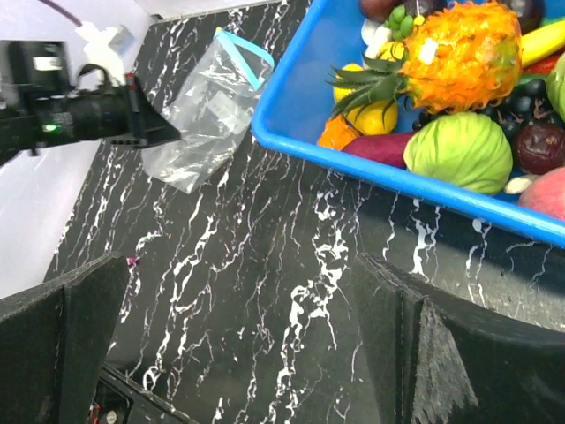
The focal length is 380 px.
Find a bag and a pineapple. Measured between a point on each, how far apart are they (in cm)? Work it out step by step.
Bag: at (210, 109), depth: about 63.8 cm
Pineapple: at (457, 71), depth: about 33.8 cm
Gap in the image plane: about 26.2 cm
Depth gap = 63.8 - 33.8 = 30.0 cm
Straight-line distance = sqrt(gap in the image plane^2 + depth gap^2) = sqrt(26.2^2 + 30.0^2) = 39.8 cm
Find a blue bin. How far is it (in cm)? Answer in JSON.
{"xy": [290, 115], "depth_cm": 49.0}
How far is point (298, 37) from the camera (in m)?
0.467
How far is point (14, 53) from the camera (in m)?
0.398
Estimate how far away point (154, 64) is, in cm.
83.9
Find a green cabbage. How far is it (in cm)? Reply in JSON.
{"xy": [457, 152], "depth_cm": 35.8}
